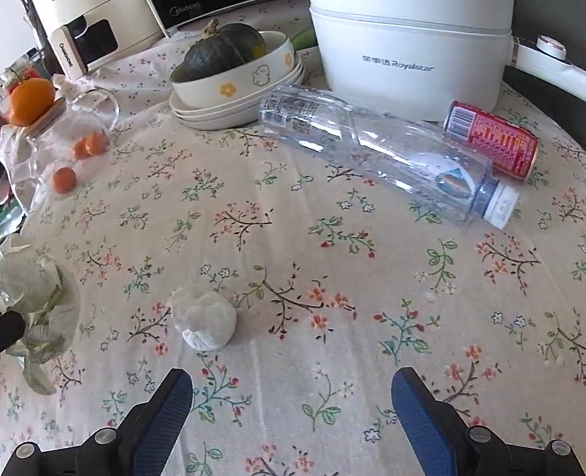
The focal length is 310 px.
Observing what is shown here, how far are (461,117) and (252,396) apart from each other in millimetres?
272

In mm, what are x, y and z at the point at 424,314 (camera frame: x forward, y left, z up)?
(181, -84, -46)

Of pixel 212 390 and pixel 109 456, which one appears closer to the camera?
pixel 109 456

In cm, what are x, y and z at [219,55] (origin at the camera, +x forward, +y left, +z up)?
(29.6, 7.9, 20.6)

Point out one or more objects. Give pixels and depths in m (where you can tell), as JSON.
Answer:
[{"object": "white Royalstar electric pot", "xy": [412, 36], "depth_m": 0.212}, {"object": "green squash", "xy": [212, 55], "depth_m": 0.296}, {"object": "red can", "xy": [491, 140], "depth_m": 0.214}, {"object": "empty clear plastic bottle", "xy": [381, 157]}]

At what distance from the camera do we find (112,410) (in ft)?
0.585

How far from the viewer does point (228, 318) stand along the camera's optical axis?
0.618ft

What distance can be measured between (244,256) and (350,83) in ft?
0.688

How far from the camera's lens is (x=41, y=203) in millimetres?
392

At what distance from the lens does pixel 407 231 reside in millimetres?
221

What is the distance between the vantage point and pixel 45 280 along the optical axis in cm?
14.8

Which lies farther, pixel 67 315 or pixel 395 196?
pixel 395 196

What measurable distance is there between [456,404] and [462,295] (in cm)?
7.2

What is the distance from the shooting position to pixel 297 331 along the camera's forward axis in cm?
19.2

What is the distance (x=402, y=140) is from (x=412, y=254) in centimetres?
8.3

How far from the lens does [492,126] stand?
0.213 metres

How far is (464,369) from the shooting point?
15.4 centimetres
